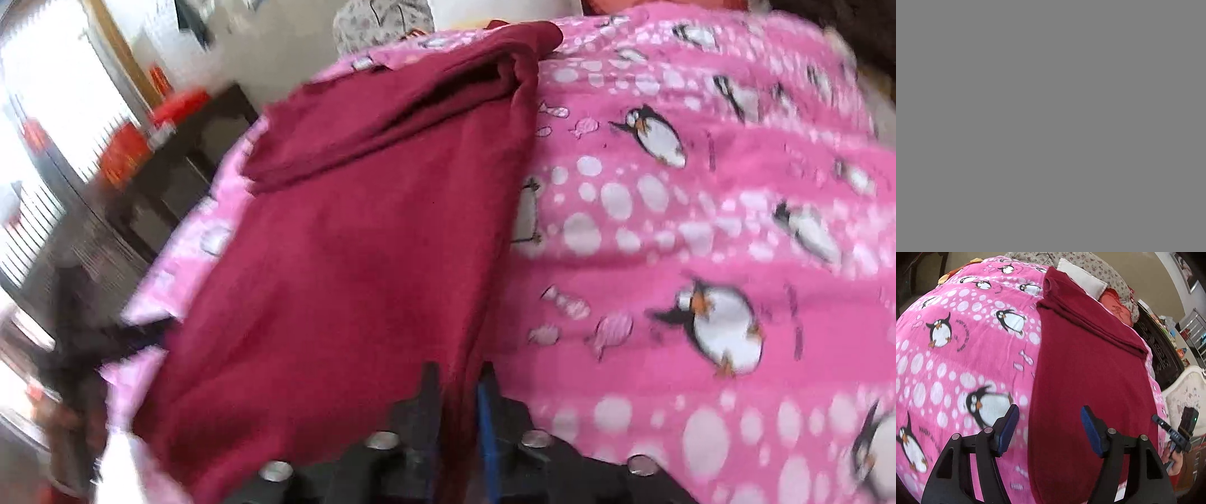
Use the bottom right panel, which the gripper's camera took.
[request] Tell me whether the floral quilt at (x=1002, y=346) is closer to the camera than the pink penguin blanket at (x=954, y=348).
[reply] nope
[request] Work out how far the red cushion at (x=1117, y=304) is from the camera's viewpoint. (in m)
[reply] Roughly 0.734 m from the viewpoint.
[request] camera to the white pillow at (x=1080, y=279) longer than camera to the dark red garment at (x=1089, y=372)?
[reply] yep
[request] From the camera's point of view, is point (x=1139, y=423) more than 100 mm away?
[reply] yep
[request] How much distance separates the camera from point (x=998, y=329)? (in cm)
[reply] It's about 14.6 cm away.
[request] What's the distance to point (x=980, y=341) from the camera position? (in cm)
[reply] The camera is 12.5 cm from point (x=980, y=341).
